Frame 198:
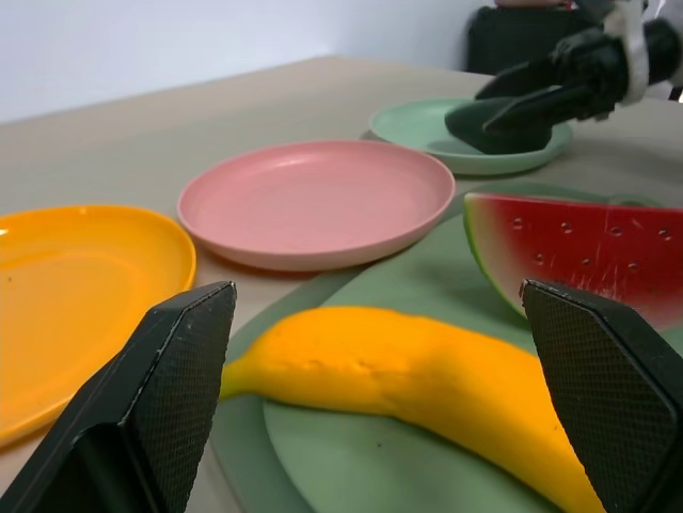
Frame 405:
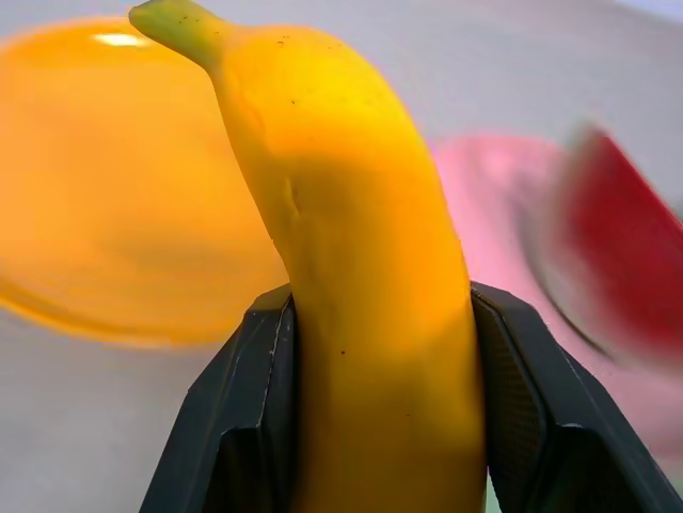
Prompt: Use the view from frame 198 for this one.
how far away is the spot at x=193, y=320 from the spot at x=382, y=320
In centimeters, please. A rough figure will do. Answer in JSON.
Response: {"result_cm": 10}

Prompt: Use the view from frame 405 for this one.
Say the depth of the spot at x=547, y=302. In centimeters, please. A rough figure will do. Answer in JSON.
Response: {"result_cm": 22}

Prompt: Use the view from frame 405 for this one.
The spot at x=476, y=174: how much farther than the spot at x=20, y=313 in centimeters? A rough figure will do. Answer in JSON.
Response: {"result_cm": 12}

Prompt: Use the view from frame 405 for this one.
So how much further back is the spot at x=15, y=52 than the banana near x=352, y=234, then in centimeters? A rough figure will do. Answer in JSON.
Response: {"result_cm": 13}

